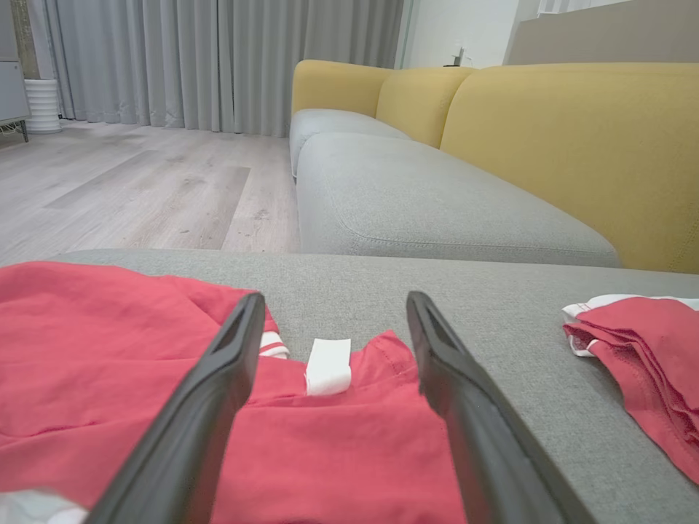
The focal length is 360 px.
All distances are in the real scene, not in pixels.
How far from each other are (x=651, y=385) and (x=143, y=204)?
5.489ft

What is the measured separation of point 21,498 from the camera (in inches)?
4.61

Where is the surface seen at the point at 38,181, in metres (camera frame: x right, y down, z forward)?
(-1.438, -0.376, 1.557)

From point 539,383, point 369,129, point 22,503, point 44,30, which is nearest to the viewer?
point 22,503

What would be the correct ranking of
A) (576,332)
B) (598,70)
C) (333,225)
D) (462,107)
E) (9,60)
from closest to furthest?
(576,332)
(333,225)
(598,70)
(462,107)
(9,60)

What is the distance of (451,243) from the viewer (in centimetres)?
59.5

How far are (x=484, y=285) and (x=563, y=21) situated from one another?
151.5 centimetres

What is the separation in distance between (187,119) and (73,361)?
3654 millimetres

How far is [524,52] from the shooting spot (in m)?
1.576

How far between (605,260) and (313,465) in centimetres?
73.8

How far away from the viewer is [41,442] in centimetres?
12.3

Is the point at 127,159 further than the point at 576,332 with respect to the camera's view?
Yes

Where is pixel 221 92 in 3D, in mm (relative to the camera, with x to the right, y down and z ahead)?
(-1157, -1543, 3214)

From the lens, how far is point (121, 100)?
308.1 cm

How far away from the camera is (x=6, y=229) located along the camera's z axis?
3.682ft

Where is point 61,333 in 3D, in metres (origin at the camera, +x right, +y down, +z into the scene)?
(-0.154, 0.038, 0.179)

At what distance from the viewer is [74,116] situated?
3.067 meters

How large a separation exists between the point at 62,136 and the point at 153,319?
3117 millimetres

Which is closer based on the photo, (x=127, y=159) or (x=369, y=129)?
(x=369, y=129)

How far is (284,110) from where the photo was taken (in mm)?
3382

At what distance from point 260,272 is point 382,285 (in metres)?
0.115

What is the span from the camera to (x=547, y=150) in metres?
0.955
